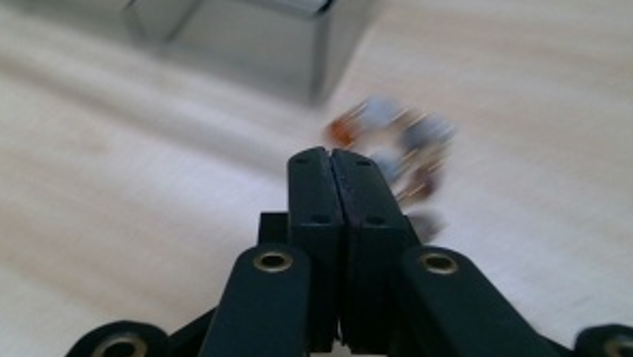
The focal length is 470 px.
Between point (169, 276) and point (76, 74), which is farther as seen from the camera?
point (76, 74)

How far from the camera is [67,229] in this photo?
5.05 inches

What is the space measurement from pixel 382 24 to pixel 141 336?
0.471 feet

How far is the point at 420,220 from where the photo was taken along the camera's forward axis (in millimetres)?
135

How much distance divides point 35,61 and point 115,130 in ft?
0.146

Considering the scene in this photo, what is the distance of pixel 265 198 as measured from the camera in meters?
0.136

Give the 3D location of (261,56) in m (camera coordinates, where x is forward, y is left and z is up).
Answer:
(0.161, 0.019, 0.042)

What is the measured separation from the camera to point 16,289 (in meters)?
0.119

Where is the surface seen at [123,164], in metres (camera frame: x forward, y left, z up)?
(0.139, 0.059, 0.004)

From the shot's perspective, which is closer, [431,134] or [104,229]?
[104,229]

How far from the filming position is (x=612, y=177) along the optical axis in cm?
14.6

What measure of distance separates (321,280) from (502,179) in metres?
0.085

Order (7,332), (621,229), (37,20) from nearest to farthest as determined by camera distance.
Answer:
(7,332)
(621,229)
(37,20)

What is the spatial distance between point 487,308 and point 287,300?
0.027 metres

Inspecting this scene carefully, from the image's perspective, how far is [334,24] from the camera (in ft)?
0.557

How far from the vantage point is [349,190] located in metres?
0.088

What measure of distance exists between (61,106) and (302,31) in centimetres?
8.6

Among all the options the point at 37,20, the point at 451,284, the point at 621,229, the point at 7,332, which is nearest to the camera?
the point at 451,284

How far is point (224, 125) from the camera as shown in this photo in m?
0.147

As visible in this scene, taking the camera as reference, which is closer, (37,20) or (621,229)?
(621,229)

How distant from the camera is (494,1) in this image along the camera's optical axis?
0.180 meters

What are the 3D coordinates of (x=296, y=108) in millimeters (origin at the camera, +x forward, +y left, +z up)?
(152, 7, 23)

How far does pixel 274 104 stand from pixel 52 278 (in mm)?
83
